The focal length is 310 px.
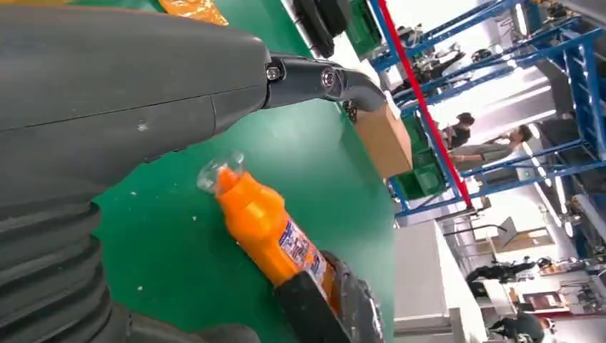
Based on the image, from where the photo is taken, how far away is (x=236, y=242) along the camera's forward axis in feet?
1.321

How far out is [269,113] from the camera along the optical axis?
1.914 ft
